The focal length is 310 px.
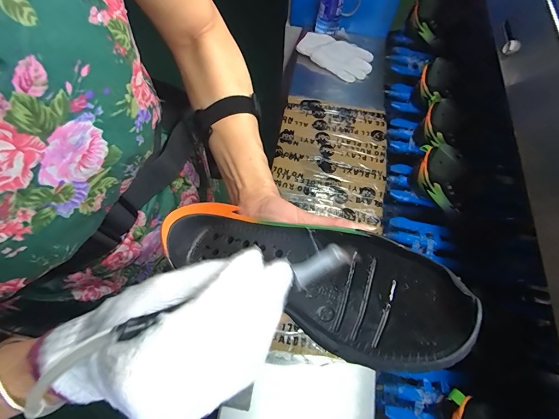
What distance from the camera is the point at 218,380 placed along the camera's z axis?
0.600 feet

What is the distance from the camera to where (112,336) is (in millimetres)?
164

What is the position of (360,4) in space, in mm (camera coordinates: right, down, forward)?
(212, -537, 825)

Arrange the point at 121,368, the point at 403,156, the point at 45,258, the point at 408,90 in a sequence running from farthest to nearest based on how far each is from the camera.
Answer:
1. the point at 408,90
2. the point at 403,156
3. the point at 45,258
4. the point at 121,368

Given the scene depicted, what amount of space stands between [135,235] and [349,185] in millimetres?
454

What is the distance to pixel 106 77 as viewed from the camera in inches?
7.37

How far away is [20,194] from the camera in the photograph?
174 millimetres

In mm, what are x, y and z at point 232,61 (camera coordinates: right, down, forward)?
(-51, -163, 347)

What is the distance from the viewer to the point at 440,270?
210 millimetres

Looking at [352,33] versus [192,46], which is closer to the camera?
[192,46]

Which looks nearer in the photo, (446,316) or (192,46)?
(446,316)

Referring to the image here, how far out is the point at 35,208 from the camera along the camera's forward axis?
0.612ft

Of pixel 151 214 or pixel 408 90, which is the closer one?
pixel 151 214

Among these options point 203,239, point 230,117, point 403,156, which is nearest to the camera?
point 203,239

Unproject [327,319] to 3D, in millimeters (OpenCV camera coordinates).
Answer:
(35, 81, 232)

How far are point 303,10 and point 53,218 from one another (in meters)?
0.89

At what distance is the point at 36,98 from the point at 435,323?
259mm

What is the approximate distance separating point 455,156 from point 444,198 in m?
0.09

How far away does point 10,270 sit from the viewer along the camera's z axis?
0.21 meters

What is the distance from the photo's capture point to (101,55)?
0.18 m

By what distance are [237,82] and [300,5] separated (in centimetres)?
67.2

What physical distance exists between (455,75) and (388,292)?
70.6cm

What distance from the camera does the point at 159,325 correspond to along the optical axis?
16.3cm
